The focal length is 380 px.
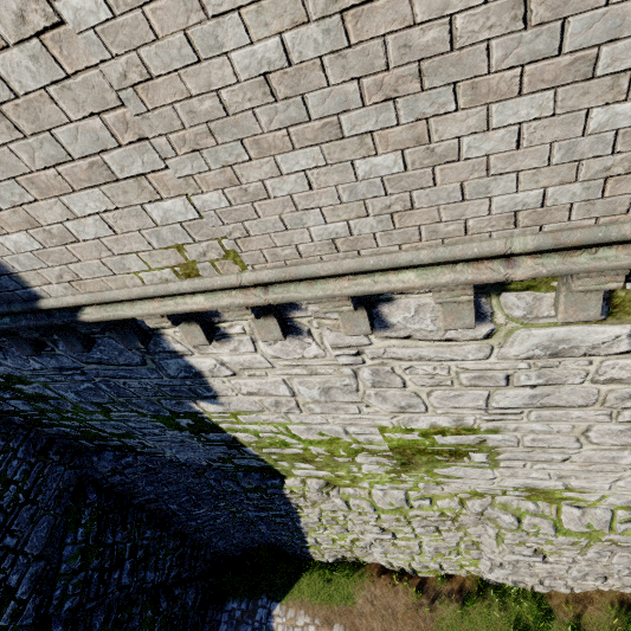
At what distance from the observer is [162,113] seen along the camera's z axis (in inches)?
82.3

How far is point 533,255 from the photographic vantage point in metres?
2.50

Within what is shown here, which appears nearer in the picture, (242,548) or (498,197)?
(498,197)

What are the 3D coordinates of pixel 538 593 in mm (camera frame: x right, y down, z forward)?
(6532, 8138, 10602)

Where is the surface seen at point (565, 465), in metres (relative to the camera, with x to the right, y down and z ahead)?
(4.30, 2.58, 6.19)

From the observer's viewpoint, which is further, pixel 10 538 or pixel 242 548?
pixel 242 548

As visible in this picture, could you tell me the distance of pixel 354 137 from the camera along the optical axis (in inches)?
77.8

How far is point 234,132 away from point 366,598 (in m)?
14.4

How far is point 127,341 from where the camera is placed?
5007mm

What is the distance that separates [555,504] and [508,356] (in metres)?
6.26

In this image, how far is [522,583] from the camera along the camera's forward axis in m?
10.6

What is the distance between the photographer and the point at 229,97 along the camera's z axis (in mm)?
1951

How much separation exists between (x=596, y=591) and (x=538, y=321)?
38.6 ft

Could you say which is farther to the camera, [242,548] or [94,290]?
[242,548]

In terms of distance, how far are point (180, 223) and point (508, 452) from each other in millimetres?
6196

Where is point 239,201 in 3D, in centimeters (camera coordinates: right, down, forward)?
(-47, -72, 246)

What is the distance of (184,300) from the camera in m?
3.66

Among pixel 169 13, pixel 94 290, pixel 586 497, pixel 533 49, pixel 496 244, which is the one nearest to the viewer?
pixel 533 49

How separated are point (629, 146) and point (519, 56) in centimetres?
73

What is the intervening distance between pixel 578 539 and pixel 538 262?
902cm

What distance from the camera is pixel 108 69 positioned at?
1968 mm

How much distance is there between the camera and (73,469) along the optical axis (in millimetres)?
11139

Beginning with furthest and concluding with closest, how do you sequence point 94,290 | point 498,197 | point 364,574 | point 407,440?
point 364,574
point 407,440
point 94,290
point 498,197
